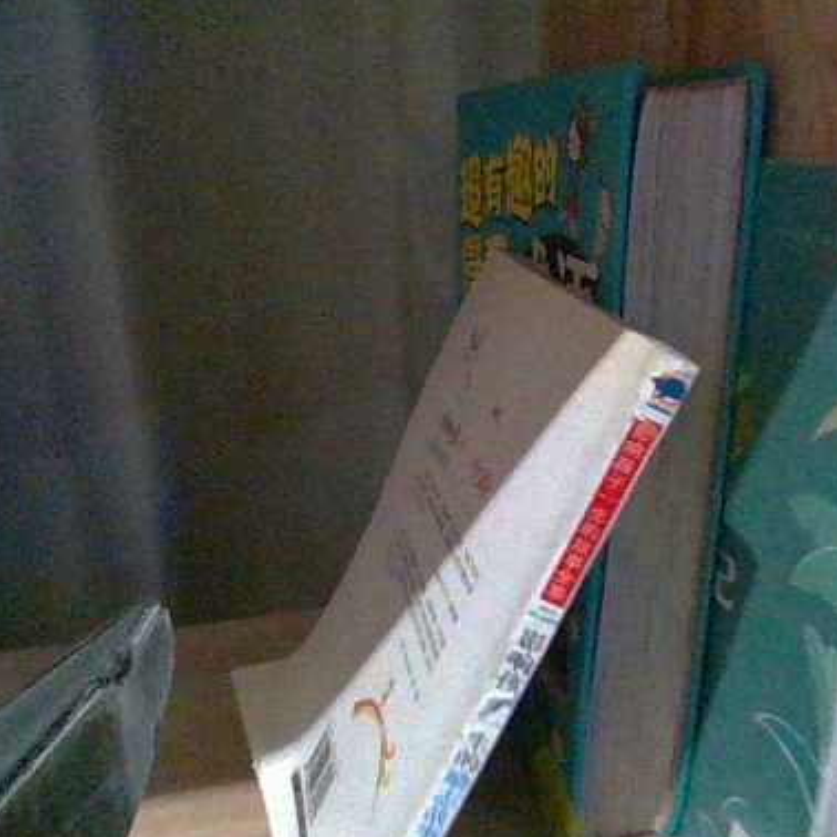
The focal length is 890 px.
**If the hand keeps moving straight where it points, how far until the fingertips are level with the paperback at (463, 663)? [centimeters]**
9 cm

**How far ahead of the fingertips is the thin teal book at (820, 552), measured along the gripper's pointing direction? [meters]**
0.10 m

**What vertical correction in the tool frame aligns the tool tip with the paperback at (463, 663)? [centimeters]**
down 9 cm

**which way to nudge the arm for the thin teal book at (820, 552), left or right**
right

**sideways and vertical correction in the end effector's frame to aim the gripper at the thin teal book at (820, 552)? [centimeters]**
right 9 cm, down 6 cm

